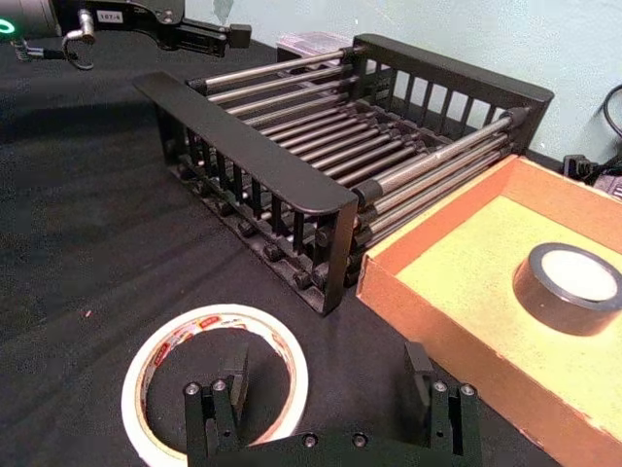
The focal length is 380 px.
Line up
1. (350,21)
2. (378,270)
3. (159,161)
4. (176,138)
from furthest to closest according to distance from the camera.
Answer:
(350,21) → (159,161) → (176,138) → (378,270)

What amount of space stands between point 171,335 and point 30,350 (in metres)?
0.077

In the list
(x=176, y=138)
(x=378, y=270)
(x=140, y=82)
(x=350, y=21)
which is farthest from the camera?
(x=350, y=21)

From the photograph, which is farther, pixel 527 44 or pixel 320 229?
pixel 527 44

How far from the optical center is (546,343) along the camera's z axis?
0.232m

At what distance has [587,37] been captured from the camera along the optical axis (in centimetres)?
35.4

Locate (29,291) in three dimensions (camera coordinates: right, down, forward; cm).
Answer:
(-18.0, 3.3, 24.0)

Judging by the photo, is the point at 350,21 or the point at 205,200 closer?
the point at 205,200

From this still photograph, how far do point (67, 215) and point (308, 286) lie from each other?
0.664ft

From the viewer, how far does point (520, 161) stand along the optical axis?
1.082ft

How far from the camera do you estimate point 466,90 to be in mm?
351

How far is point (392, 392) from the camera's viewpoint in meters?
0.205

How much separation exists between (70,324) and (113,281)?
0.121ft

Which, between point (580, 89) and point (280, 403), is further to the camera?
point (580, 89)

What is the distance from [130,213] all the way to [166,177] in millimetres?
57

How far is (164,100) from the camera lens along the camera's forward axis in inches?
10.41

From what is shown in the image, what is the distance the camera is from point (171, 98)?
267mm

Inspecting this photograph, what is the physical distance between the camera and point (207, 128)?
0.234m

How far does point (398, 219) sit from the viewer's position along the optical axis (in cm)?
25.7

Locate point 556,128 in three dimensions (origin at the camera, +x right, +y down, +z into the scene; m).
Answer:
(0.260, -0.118, 0.406)

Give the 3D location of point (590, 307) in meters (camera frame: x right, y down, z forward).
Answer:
(0.161, 0.040, 0.221)

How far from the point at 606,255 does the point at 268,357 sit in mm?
275

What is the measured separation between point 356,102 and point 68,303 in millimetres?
365
